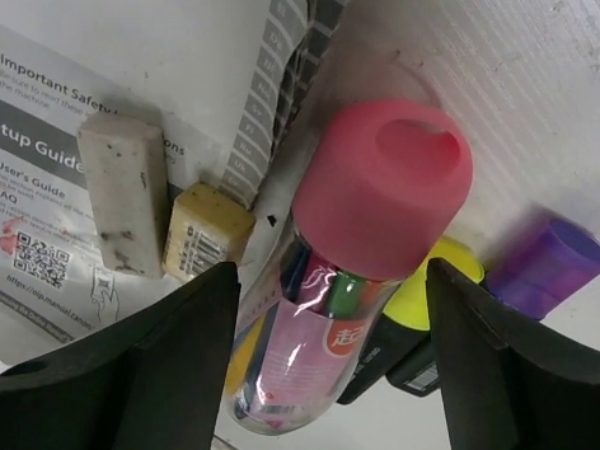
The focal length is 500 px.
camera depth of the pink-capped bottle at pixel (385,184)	11.7 cm
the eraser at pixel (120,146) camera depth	13.7 cm
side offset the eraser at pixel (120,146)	5.7 cm to the left
